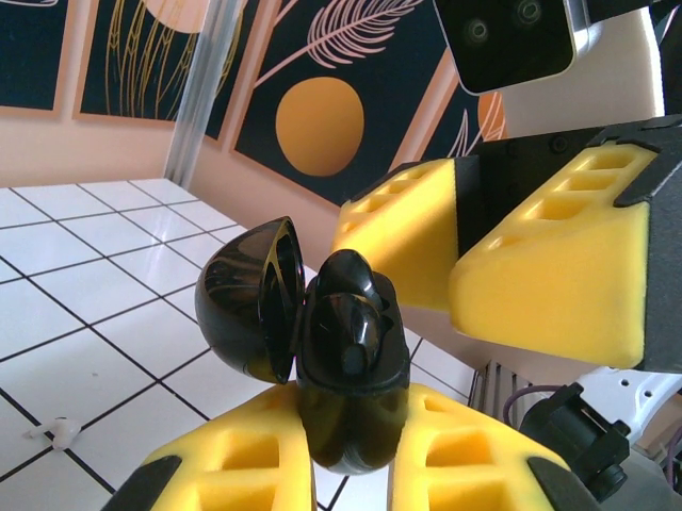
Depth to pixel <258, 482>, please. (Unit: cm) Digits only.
5.8
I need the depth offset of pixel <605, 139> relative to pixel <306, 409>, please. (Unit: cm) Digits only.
4.3
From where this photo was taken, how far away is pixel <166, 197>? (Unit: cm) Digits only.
78.3
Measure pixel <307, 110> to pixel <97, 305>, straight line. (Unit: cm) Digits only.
49.5
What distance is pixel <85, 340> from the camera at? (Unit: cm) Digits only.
41.6
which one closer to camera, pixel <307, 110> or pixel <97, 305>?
pixel <97, 305>
